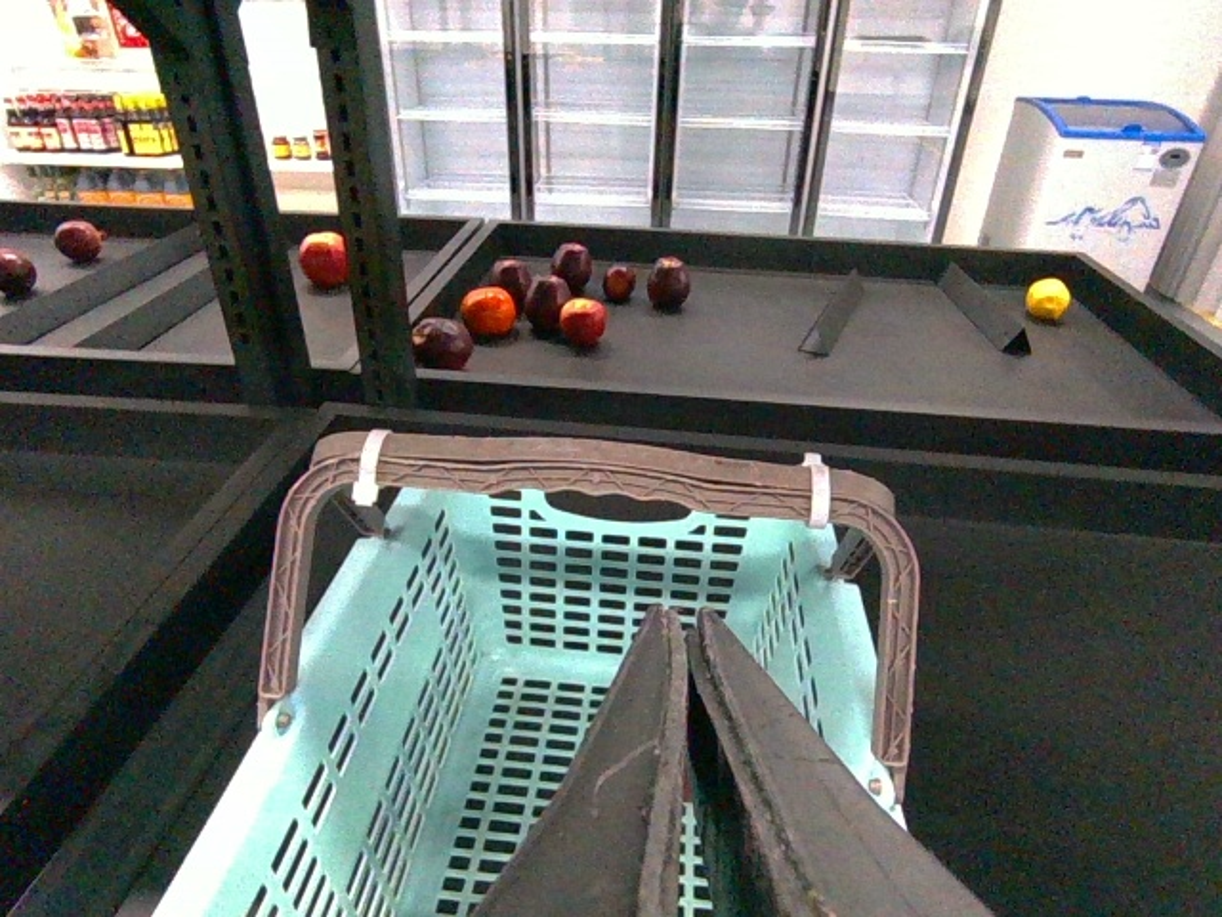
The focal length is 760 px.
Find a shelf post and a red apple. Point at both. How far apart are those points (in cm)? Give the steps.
Shelf post: pixel (346, 39), depth ≈ 67.1 cm
Red apple: pixel (583, 316), depth ≈ 118.6 cm
Offset in the image plane ≈ 24.2 cm
Depth offset = 118.6 - 67.1 = 51.5 cm
Distance = √(offset in the image plane² + depth offset²) = √(24.2² + 51.5²) = 56.9 cm
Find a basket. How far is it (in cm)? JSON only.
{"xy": [468, 635], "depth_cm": 59.4}
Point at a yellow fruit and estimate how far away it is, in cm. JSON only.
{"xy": [1051, 297], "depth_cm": 131.9}
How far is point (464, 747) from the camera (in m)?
0.556
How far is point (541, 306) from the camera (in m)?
1.241
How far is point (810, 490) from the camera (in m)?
0.329
